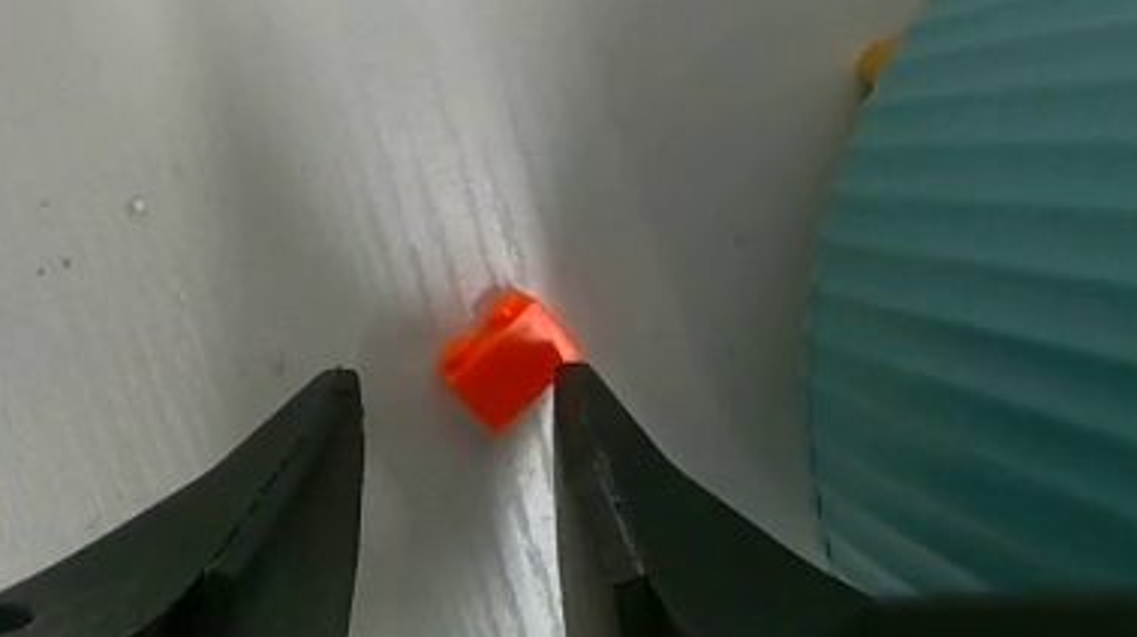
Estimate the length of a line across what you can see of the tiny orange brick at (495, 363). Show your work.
Real size: about 1.6 cm
Edges: (459, 400), (548, 311)
Size in the image = sqrt((548 - 459)^2 + (400 - 311)^2) = 126 px
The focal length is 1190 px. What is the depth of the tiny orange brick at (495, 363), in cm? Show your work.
Distance from the camera = focal length * real size / size in the image = 1190 * 1.6 / 126 = 15.1 cm
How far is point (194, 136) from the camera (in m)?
0.146
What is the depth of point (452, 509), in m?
0.157
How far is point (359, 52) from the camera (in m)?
0.150
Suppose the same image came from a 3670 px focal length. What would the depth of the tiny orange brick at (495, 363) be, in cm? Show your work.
Distance from the camera = focal length * real size / size in the image = 3670 * 1.6 / 126 = 46.6 cm
